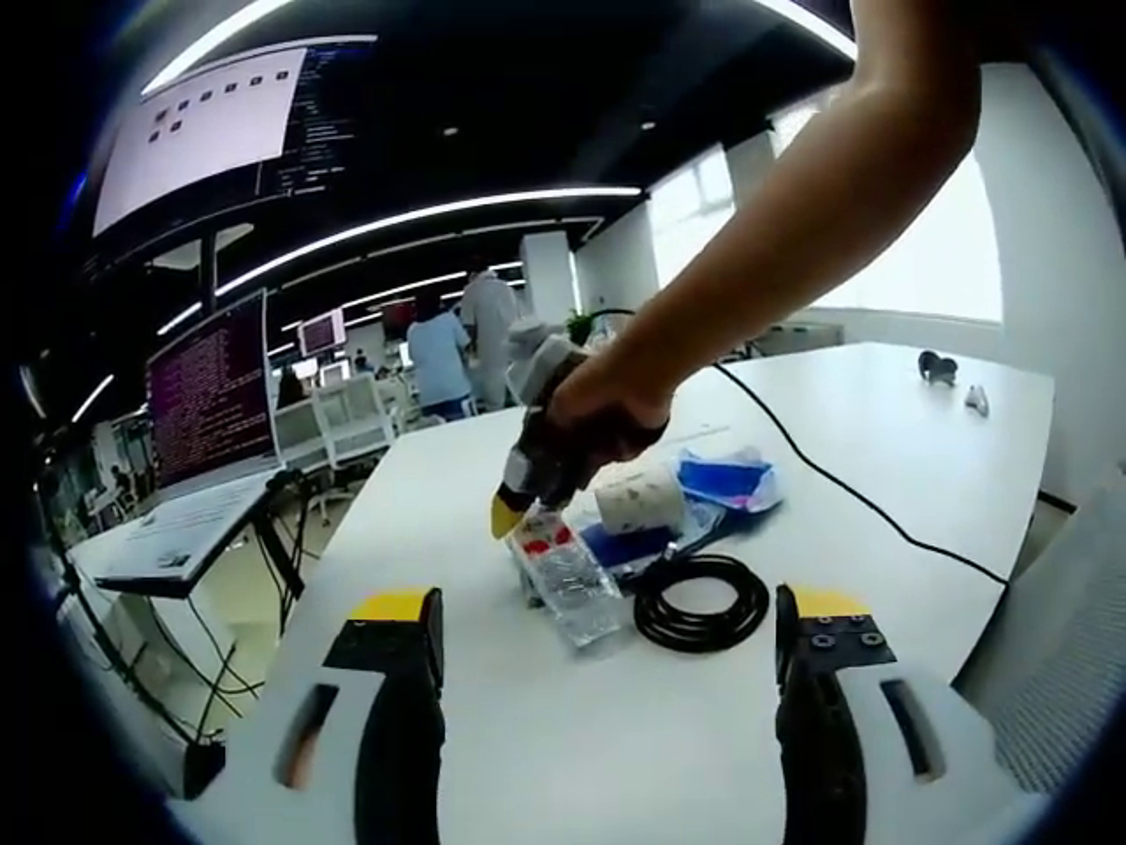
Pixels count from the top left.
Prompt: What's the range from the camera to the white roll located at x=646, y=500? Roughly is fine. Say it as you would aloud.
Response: Thirty-seven centimetres.

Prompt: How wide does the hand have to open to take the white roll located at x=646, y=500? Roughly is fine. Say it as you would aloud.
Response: Six centimetres.

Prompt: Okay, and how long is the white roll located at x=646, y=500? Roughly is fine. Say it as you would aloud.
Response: Eight centimetres.

